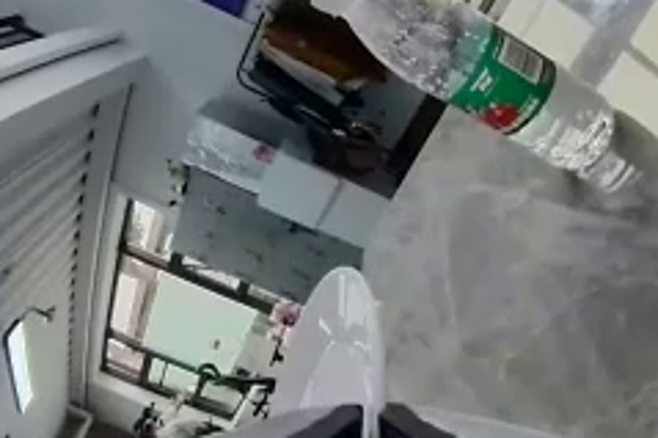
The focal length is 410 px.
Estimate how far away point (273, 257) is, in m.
3.55
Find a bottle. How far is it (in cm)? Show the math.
Pixel: (422, 31)
Edges: (458, 109), (505, 31)
Apparent size = sqrt((505 - 458)^2 + (109 - 31)^2) = 91 px
Real size ≈ 5.8 cm
Distance from the camera = focal length * real size / apparent size = 410 * 5.8 / 91 = 26.1 cm
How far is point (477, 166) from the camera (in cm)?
46.9
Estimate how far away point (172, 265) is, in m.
4.50
